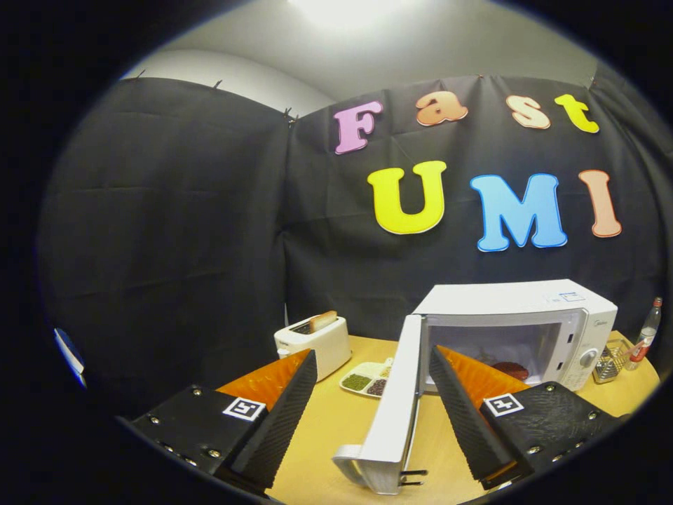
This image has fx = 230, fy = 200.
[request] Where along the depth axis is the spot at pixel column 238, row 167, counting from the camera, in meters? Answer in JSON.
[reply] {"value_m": 0.862}
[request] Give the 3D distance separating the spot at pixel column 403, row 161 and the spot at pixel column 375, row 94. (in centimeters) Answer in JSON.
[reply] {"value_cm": 52.1}
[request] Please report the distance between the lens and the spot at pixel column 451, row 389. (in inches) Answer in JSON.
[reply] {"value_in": 3.3}
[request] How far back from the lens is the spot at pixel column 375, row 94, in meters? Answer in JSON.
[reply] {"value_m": 0.895}
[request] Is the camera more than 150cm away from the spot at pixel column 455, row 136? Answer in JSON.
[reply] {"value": false}
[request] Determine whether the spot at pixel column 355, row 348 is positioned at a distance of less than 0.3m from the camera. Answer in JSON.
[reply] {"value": false}
